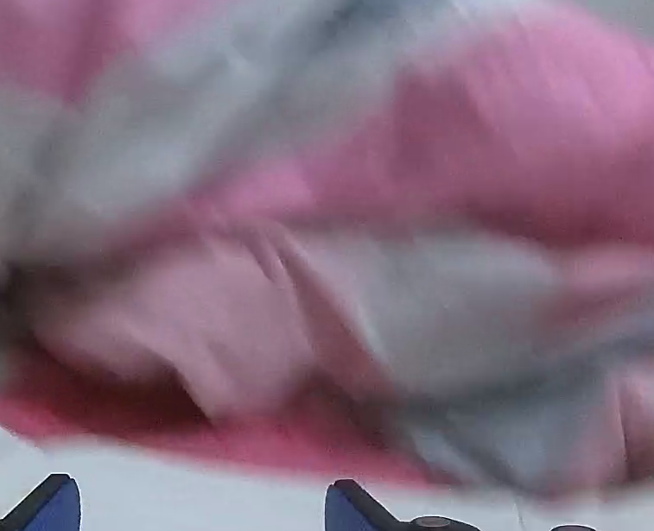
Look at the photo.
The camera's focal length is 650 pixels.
Input: Depth estimate for the surface at (x=339, y=193), please.
Output: 298 millimetres
Input: how far away is the surface at (x=62, y=110) from the surface at (x=541, y=395)
Output: 273 millimetres
Input: Between the surface at (x=339, y=193) and the surface at (x=214, y=330), what's the distance?
Output: 84 millimetres
Input: Where along the depth axis is the surface at (x=62, y=110), counting from the camera?
Output: 259 millimetres
